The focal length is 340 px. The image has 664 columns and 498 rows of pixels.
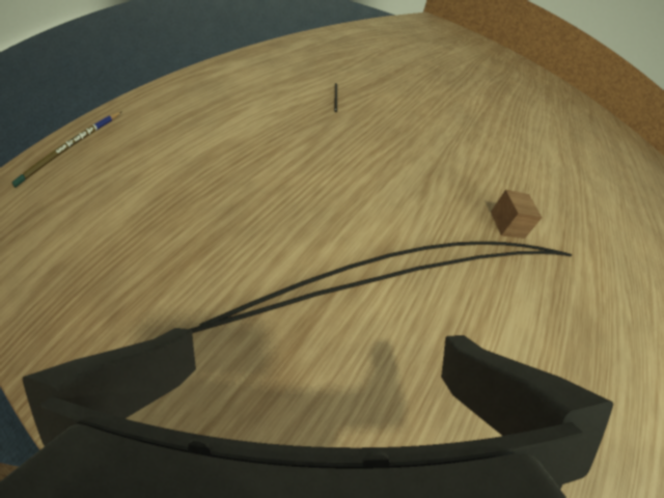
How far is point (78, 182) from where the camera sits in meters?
0.222

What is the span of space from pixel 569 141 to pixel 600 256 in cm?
28.6

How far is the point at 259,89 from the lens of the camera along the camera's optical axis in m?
0.349

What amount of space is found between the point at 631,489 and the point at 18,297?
17.72 inches

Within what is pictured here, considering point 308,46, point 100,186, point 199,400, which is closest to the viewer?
point 199,400

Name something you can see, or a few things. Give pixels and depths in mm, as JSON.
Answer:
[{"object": "cube", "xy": [516, 214], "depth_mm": 250}, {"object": "pencil", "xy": [62, 148], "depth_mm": 236}]

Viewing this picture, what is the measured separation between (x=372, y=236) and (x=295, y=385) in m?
0.119

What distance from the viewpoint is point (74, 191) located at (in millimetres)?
215

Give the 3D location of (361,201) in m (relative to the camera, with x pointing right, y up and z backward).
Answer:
(0.023, 0.036, -0.261)

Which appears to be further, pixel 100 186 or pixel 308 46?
pixel 308 46

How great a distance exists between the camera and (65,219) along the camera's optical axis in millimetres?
198

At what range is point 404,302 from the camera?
0.211 m

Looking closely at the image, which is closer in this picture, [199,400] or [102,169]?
[199,400]

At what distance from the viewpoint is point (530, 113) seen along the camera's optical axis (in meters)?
0.493

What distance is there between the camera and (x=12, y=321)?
0.145m

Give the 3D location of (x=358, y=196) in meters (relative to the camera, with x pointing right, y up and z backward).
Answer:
(0.021, 0.041, -0.264)

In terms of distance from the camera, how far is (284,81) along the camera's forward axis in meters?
0.372

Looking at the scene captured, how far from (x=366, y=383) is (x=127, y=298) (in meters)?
0.146
